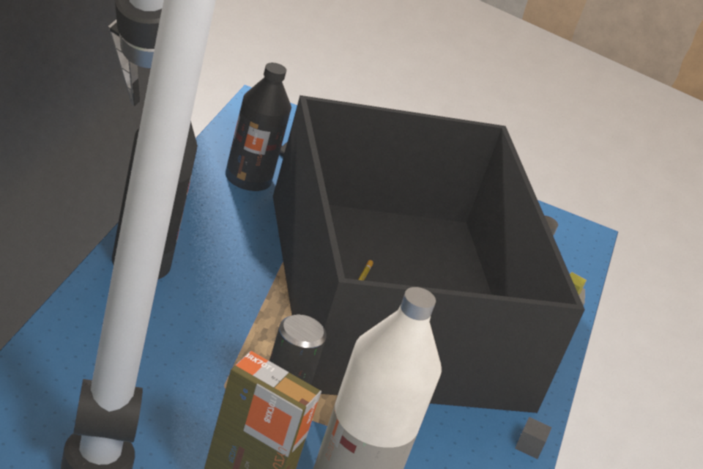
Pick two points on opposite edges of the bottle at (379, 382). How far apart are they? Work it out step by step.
True span ≈ 8.5 cm
Edges: (346, 371), (430, 399)
Apparent span = sqrt((430 - 346)^2 + (399 - 371)^2) = 89 px
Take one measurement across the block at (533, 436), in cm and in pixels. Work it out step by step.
True span ≈ 4.1 cm
Edges: (526, 454), (540, 422)
Apparent span = sqrt((540 - 526)^2 + (454 - 422)^2) = 35 px
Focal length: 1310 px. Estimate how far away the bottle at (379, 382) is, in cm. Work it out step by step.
Depth = focal length * true span / apparent span = 1310 * 8.5 / 89 = 125.1 cm
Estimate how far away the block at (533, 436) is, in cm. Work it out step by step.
Depth = focal length * true span / apparent span = 1310 * 4.1 / 35 = 153.5 cm
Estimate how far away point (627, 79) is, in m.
4.182
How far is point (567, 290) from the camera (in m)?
1.572
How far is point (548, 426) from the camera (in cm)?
157.5
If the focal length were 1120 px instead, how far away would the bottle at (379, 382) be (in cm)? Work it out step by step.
Depth = focal length * true span / apparent span = 1120 * 8.5 / 89 = 107.0 cm
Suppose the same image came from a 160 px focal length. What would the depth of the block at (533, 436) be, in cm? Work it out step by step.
Depth = focal length * true span / apparent span = 160 * 4.1 / 35 = 18.7 cm
